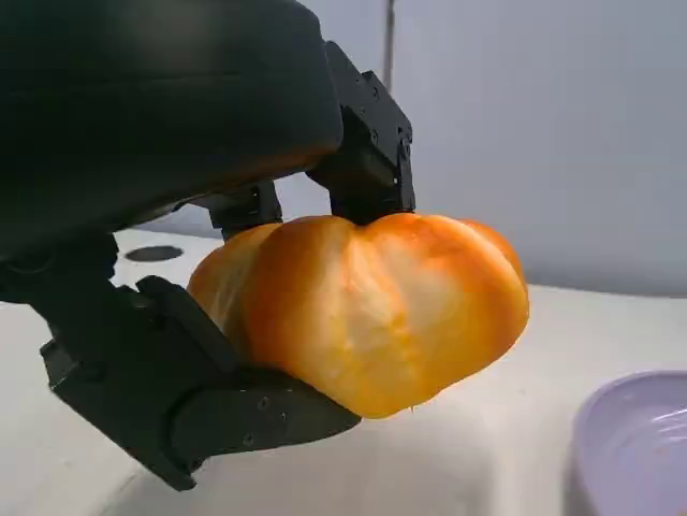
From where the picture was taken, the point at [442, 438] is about 22.0 centimetres away.
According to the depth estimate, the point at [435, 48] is 41.7 centimetres from the camera.
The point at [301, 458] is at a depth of 20.4 centimetres.
